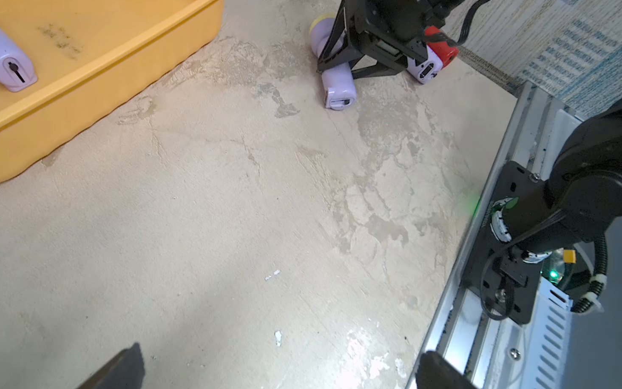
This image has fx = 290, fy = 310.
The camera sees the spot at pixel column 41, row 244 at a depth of 8 inches.
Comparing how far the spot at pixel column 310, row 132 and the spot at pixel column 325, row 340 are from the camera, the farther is the spot at pixel column 310, row 132.
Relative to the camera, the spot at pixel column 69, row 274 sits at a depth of 8 inches.
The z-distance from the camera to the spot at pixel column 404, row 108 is 16 inches.
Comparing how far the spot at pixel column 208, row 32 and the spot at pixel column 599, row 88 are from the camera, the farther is the spot at pixel column 599, row 88.
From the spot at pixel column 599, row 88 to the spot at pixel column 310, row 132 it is 19 inches.
